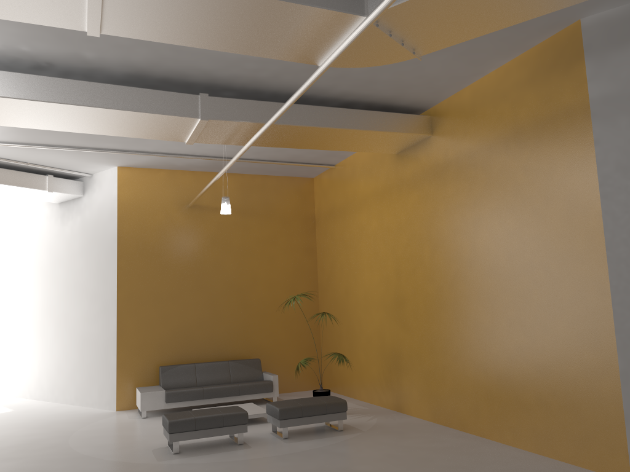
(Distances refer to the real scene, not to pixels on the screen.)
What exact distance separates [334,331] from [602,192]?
6.48m

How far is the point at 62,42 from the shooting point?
18.3 feet

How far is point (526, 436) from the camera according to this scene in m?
6.15

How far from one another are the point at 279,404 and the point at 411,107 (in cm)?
457

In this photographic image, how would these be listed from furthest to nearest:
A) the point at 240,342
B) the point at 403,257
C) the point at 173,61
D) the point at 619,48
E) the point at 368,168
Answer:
the point at 240,342
the point at 368,168
the point at 403,257
the point at 173,61
the point at 619,48

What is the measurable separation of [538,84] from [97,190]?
26.9 feet

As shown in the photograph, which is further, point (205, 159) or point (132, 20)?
point (205, 159)

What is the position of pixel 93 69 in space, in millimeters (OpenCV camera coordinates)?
(-2532, -1900, 6230)

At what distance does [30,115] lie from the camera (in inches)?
248

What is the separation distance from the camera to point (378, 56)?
17.5 feet

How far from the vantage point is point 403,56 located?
5339 mm

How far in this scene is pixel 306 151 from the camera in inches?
388

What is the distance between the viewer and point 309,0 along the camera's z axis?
4372mm

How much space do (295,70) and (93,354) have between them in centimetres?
695

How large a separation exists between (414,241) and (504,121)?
2.38 metres

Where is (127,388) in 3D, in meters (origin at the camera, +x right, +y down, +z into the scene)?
(-3.39, 2.76, 9.89)

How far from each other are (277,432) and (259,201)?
5193 millimetres

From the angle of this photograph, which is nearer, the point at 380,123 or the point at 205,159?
the point at 380,123

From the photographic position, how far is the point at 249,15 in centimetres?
448

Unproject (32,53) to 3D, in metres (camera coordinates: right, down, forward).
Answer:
(-3.00, -1.94, 5.79)

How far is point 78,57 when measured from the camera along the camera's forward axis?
233 inches

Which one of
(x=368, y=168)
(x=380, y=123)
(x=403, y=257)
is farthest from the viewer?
(x=368, y=168)

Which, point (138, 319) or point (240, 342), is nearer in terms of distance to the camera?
point (138, 319)
